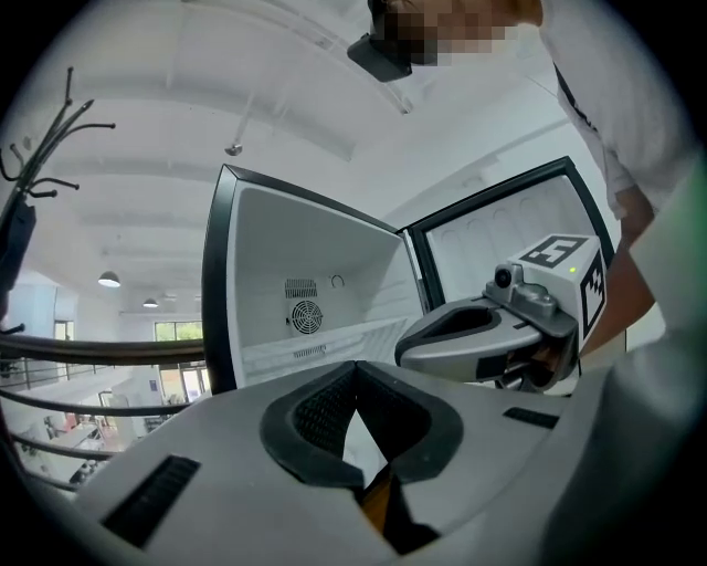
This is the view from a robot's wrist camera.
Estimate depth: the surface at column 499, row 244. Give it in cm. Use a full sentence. Looking through the camera, the surface at column 499, row 244 is about 29.1 centimeters away.
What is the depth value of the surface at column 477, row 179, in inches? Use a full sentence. In camera coordinates, the surface at column 477, row 179 has a depth of 75.0 inches.
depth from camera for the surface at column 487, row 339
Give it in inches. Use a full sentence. In camera coordinates, the surface at column 487, row 339 has a depth of 3.4 inches.
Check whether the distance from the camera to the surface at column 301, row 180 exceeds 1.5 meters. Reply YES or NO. YES
